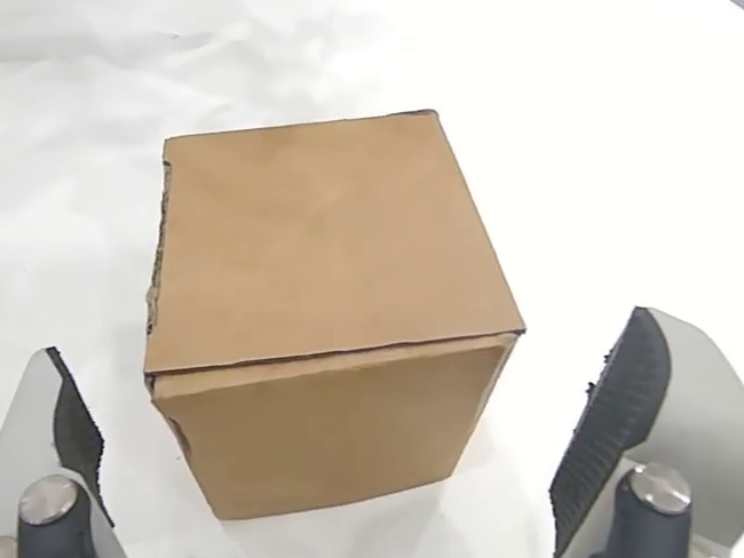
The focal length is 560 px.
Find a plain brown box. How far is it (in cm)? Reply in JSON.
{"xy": [337, 323], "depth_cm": 11.7}
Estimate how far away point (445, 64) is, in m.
0.346
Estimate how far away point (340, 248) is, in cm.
12.9
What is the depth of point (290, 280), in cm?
12.4
